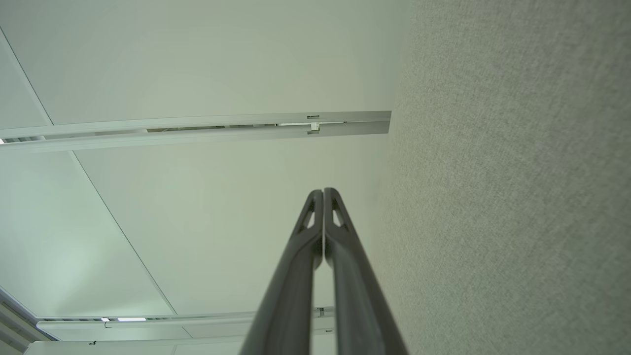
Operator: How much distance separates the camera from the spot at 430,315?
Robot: 26.1 centimetres
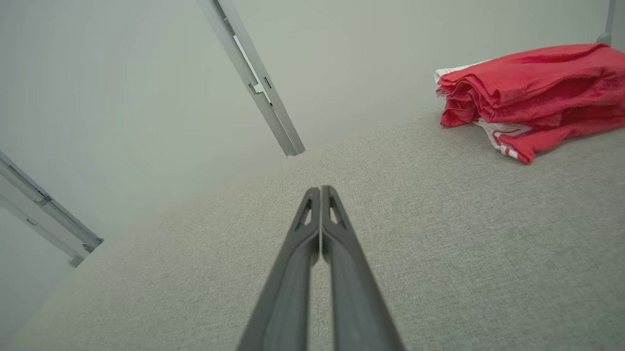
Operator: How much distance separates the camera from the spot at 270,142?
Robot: 83.0 centimetres
